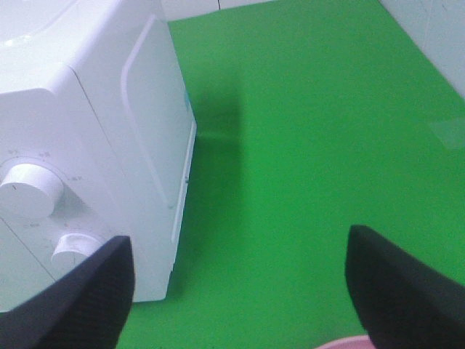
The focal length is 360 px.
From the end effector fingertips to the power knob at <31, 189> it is 173 millimeters.
